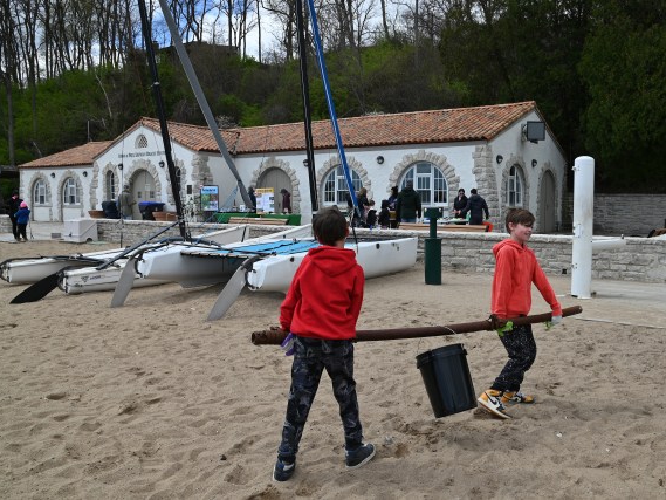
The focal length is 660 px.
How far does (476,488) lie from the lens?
358 centimetres

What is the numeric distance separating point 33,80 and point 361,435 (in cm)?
4846

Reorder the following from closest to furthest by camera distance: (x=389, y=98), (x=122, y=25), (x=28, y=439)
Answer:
(x=28, y=439) < (x=389, y=98) < (x=122, y=25)

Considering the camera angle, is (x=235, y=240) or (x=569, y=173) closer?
(x=235, y=240)

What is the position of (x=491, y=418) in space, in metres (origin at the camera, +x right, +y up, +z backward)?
(1.10, -1.18, -4.60)

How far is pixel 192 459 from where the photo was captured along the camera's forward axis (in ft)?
13.4

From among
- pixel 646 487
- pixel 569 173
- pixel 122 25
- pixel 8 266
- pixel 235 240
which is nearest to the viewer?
pixel 646 487

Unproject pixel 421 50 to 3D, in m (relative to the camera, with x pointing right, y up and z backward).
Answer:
(5.11, 11.42, -37.91)

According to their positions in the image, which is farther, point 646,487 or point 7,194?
point 7,194

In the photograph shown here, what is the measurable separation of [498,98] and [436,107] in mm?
5917

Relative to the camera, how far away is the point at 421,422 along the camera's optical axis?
461cm

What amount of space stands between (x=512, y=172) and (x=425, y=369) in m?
18.7

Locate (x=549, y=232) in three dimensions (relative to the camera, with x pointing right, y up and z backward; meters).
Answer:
(8.04, 0.65, -24.50)

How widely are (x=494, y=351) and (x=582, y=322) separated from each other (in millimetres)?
1790

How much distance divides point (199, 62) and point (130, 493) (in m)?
43.8

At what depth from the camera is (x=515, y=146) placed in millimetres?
21541

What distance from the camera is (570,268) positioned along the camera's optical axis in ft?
38.5

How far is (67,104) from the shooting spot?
4489 centimetres

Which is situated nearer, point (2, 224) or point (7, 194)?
point (2, 224)

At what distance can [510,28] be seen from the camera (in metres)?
27.3

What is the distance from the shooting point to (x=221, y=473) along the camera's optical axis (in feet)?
12.7

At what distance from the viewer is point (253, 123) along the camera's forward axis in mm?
40875

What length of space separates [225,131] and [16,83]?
29.7 metres
